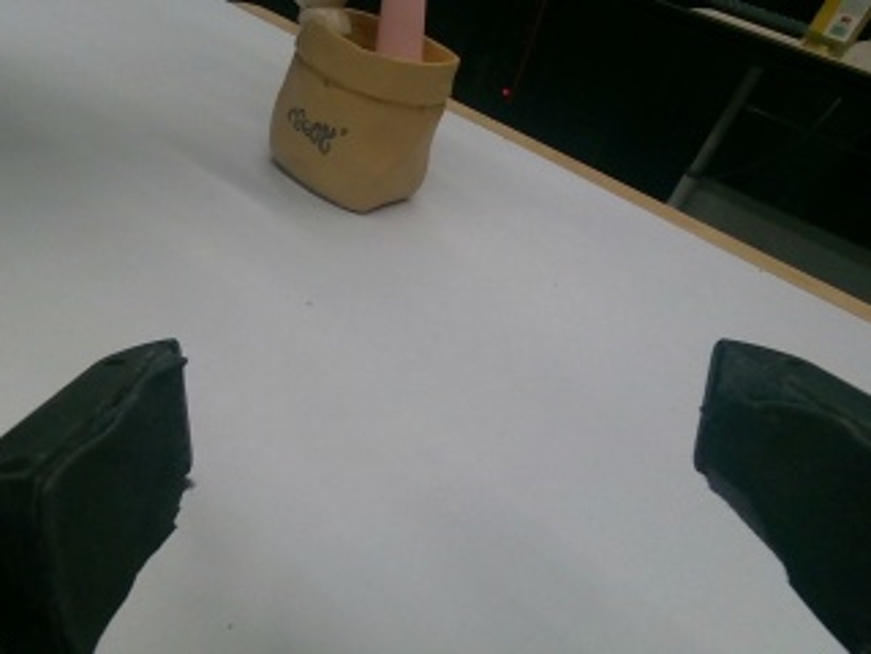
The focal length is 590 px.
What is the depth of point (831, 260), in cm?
145.2
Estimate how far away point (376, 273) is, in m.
0.262
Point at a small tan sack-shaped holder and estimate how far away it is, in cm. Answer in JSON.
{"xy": [360, 104], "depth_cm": 26.7}
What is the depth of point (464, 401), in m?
0.211
